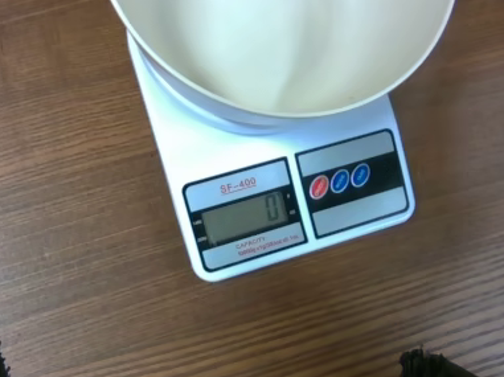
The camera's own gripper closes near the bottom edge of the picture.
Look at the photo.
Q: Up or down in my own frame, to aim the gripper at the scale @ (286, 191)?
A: down
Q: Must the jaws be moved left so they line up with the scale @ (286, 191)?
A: no
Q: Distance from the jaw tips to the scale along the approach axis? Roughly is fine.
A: 18 cm
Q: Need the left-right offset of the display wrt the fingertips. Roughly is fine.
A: 3 cm right
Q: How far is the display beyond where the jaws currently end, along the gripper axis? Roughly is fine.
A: 17 cm
